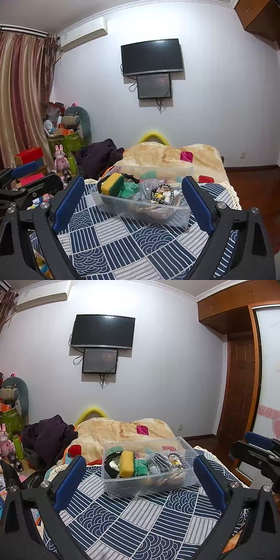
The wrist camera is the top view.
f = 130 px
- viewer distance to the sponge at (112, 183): 309 millimeters
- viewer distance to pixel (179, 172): 383 millimeters
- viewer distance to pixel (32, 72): 1295 millimeters
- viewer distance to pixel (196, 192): 84 millimeters
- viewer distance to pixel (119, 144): 1850 millimeters
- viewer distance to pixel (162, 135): 1664 millimeters
